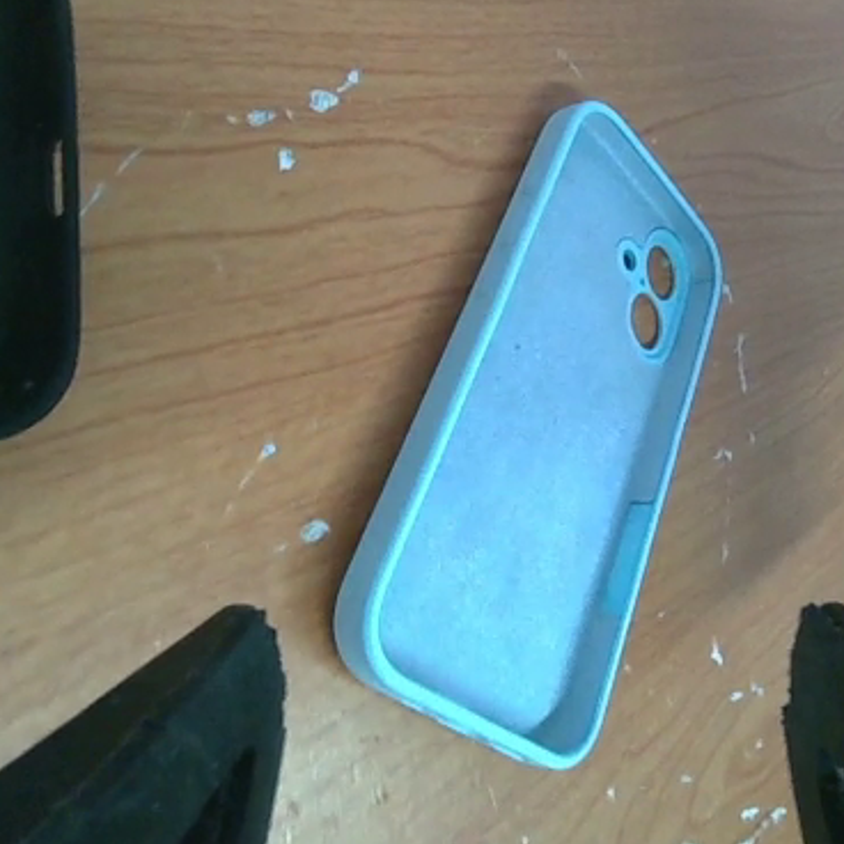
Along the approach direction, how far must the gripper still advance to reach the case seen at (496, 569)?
8.7 cm
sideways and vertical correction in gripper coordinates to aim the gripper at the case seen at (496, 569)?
left: 0.8 cm, down: 5.9 cm
